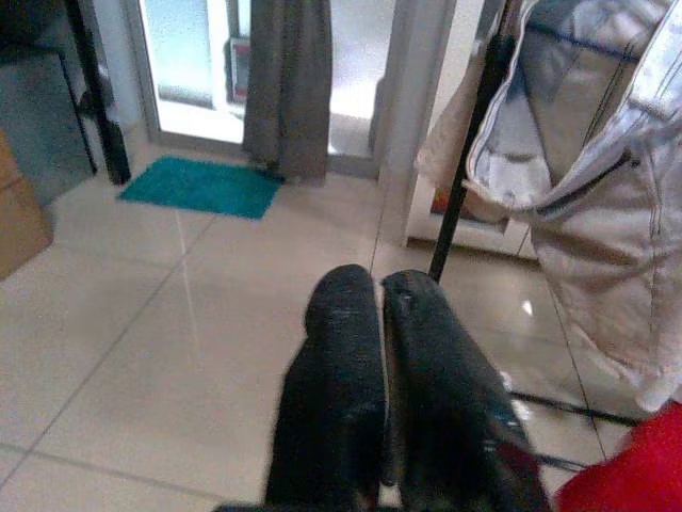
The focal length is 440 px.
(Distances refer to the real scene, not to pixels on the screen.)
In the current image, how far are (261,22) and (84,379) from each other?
3.571 feet

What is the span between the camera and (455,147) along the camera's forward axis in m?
0.694

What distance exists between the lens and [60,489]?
30.43 inches

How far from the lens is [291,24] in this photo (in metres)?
1.279

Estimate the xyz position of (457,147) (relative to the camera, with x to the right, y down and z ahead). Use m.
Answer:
(0.180, -0.177, 0.693)

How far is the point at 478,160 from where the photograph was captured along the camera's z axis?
581 mm

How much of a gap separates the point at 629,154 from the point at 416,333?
0.540 metres

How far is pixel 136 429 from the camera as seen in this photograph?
0.853 metres

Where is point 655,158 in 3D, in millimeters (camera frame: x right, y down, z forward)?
(347, -111, 477)

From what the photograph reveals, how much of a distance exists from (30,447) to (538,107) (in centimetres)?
109.2

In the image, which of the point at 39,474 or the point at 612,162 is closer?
the point at 612,162

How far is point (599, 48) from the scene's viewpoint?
1.709ft

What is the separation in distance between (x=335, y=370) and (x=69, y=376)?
1.087 m

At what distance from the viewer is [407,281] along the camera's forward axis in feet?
0.271

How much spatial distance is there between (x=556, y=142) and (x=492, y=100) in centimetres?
16.4

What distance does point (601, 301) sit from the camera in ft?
2.028

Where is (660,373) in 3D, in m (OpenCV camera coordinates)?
(0.446, 0.166, 0.606)

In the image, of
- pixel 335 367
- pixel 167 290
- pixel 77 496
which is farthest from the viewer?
pixel 167 290

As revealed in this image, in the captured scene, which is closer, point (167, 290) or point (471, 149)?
point (471, 149)

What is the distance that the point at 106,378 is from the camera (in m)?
0.933

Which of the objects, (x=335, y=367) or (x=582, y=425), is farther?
(x=582, y=425)

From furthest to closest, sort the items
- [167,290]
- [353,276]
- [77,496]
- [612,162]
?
1. [167,290]
2. [77,496]
3. [612,162]
4. [353,276]
